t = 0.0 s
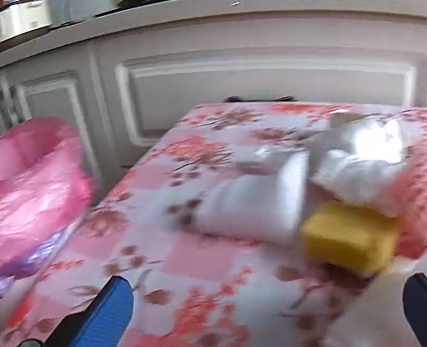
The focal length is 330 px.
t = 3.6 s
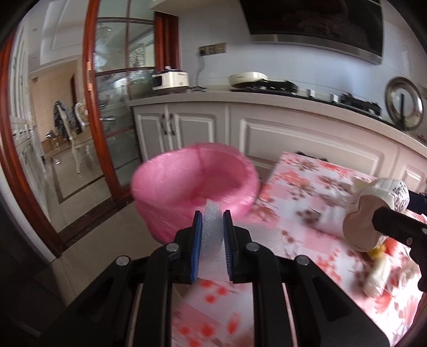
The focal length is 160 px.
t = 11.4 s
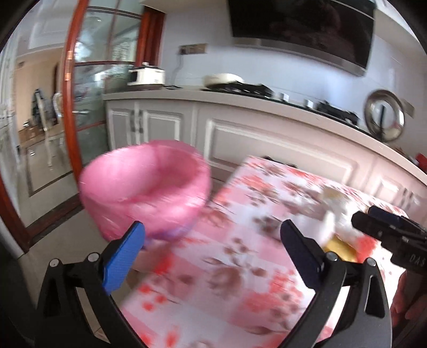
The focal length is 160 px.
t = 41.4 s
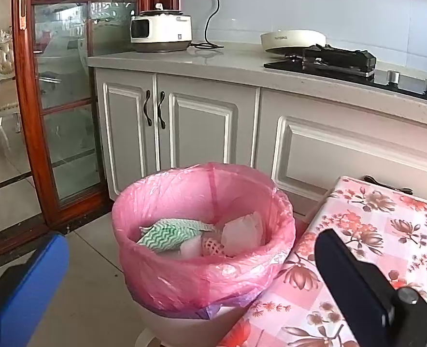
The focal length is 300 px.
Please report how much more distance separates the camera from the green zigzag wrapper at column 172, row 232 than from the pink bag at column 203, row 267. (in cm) 12.9 cm.
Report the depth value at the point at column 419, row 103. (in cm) 48.9 cm.
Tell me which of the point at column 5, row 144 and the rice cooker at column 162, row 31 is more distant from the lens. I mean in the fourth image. I think the point at column 5, row 144.
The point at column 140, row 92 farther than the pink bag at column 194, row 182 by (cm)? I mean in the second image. It's 74.1 cm farther away.
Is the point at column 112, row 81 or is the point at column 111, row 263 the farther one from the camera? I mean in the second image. The point at column 112, row 81 is further away.
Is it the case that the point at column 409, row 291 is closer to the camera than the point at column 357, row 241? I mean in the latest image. Yes.
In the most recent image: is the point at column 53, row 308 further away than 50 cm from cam Yes.
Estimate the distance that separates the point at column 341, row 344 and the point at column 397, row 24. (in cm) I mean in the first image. 50.4 cm
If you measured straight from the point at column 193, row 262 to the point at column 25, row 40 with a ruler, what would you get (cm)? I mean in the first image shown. roughly 120.3 cm
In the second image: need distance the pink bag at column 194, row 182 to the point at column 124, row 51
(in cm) Approximately 128.8 cm.
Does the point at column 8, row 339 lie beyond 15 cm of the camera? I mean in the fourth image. No.
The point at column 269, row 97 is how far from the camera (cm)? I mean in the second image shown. Close to 51.1 cm.
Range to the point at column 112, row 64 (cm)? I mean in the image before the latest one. Around 91.7 cm.
